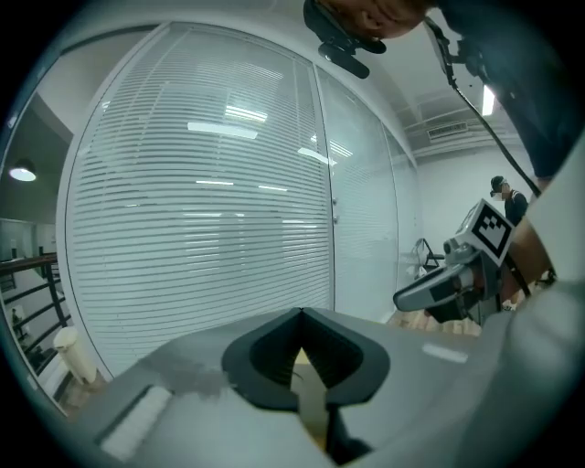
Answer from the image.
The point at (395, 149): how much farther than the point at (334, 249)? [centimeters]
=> 79.7 centimetres
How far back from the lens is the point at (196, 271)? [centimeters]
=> 39.2 centimetres
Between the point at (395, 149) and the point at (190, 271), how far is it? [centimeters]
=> 248.5 centimetres
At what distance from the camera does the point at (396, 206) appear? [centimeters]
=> 134.1 centimetres
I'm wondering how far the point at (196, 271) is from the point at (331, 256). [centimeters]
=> 60.9 centimetres
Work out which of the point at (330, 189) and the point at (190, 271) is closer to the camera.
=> the point at (190, 271)
